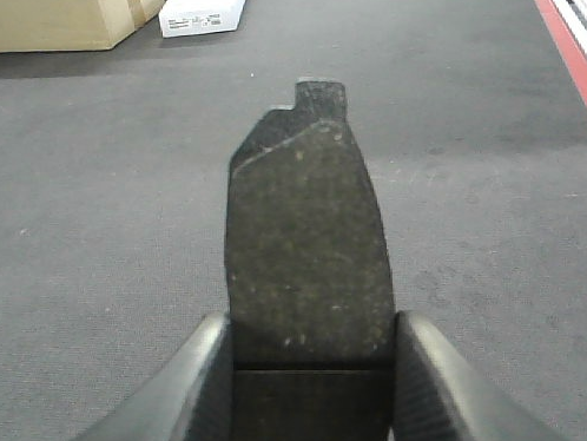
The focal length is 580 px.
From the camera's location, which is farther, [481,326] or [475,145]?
[475,145]

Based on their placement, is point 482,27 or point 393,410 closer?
point 393,410

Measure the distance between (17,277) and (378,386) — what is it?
520 millimetres

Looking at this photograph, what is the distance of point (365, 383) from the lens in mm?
121

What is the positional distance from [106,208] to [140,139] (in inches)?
6.08

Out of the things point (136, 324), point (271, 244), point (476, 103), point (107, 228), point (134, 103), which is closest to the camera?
point (271, 244)

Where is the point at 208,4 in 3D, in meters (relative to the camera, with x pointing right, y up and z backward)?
(-0.157, 0.400, -1.077)

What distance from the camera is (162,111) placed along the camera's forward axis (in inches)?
32.59

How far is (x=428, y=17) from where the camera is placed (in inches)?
39.71

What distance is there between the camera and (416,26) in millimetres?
984

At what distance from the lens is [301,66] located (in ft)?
2.96

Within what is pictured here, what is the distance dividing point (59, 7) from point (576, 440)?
3.365ft

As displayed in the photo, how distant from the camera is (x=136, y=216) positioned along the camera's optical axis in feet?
2.04

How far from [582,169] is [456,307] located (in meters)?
0.24

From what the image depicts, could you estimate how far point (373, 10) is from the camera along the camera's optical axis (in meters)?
1.08

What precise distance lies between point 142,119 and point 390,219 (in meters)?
0.42

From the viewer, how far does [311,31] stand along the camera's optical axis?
1.03m

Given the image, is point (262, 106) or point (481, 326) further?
point (262, 106)

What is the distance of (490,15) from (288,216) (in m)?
0.98

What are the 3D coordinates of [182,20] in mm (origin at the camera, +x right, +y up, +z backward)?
(-203, 366, -1070)

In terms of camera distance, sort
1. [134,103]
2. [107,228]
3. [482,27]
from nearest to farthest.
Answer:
1. [107,228]
2. [134,103]
3. [482,27]

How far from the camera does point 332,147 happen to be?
124mm

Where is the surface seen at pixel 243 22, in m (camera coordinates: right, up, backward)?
(-0.095, 0.376, -1.107)
